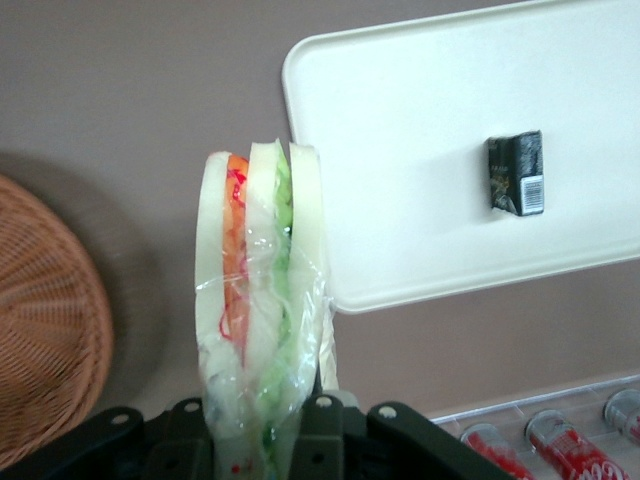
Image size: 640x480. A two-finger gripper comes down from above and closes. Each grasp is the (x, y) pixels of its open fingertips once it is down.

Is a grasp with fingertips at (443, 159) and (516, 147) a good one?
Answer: No

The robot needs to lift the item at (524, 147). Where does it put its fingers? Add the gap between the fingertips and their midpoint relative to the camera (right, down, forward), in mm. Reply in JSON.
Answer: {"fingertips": [[476, 178], [547, 167]], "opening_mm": 73, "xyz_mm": [186, -71, 379]}

